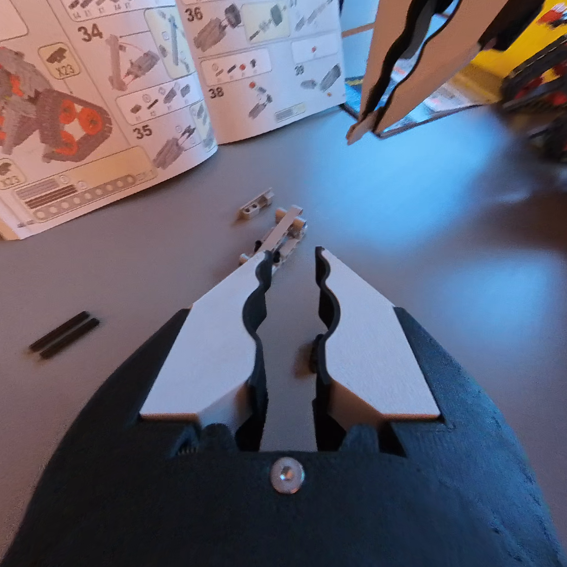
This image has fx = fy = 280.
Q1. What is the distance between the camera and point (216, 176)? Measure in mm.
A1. ~261 millimetres

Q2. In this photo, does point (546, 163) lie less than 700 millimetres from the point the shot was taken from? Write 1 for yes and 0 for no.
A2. 1

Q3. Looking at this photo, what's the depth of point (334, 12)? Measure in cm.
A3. ~29.3 centimetres

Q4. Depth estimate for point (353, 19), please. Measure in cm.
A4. ~52.4 centimetres

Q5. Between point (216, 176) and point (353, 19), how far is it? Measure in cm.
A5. ~52.1 centimetres

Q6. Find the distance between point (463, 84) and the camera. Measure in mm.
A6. ~415 millimetres

